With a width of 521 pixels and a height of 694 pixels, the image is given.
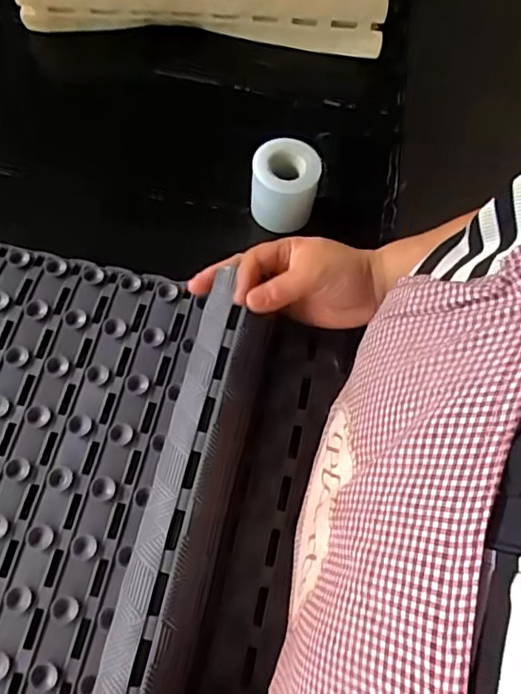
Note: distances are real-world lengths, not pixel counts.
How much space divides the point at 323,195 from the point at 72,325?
294 mm

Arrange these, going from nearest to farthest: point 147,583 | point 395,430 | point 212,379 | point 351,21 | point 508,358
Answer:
point 508,358 → point 395,430 → point 147,583 → point 212,379 → point 351,21

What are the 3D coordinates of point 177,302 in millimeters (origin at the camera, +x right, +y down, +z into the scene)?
(-76, -39, 529)

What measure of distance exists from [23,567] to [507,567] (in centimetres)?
36.9

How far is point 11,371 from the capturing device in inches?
19.24

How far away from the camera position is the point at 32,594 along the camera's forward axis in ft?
1.376

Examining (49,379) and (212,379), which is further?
(49,379)

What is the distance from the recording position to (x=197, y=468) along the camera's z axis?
0.413 meters

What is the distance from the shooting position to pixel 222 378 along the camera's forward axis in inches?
17.38

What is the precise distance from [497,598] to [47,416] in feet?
0.677

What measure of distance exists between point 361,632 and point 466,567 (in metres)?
0.057

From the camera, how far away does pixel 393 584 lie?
214 mm

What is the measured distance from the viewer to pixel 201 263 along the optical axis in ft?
2.022

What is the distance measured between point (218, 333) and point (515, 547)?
1.015 feet

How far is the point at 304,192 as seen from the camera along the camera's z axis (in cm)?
54.1

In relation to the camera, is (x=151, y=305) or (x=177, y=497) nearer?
(x=177, y=497)

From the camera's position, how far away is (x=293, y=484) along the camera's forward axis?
0.459 meters

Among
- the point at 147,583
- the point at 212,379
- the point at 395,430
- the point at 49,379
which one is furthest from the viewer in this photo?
the point at 49,379

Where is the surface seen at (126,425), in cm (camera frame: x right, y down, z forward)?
(-11.3, 6.7, 47.6)

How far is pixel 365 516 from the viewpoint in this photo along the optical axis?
0.806 ft

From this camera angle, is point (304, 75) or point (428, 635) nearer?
point (428, 635)

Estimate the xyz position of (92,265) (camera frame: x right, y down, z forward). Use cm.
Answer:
(-15.8, -7.5, 54.6)

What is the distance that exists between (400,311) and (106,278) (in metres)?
0.332
